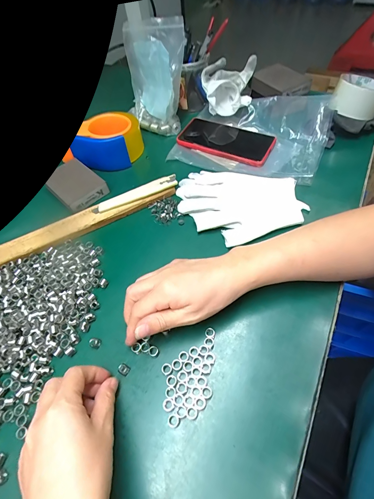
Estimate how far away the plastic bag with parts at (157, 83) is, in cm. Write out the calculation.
Opposite edges: (153, 17), (165, 136)
Real size ≈ 22.3 cm
Apparent size = √((165 - 153)² + (136 - 17)²) = 120 px
Focal length ≈ 270 px
Depth = focal length × real size / apparent size = 270 × 22.3 / 120 = 50.2 cm
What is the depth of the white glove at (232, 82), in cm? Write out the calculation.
Opposite edges: (224, 57), (224, 116)
Real size ≈ 11.6 cm
Apparent size = 116 - 57 = 59 px
Depth = focal length × real size / apparent size = 270 × 11.6 / 59 = 53.1 cm
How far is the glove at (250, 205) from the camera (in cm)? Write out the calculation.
Opposite edges: (177, 205), (309, 210)
Real size ≈ 19.1 cm
Apparent size = √((309 - 177)² + (210 - 205)²) = 132 px
Depth = focal length × real size / apparent size = 270 × 19.1 / 132 = 39.1 cm
